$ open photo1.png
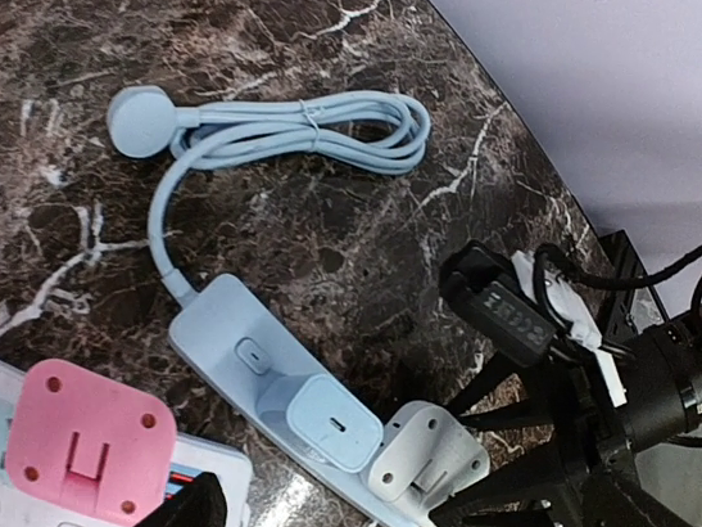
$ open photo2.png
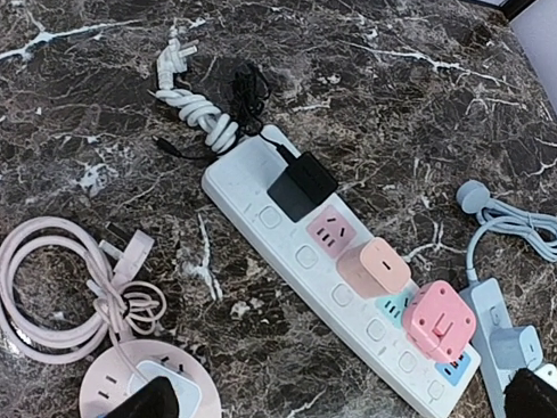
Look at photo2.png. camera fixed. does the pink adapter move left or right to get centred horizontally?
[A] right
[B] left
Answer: [B]
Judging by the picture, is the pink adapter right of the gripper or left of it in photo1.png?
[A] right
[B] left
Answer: [B]
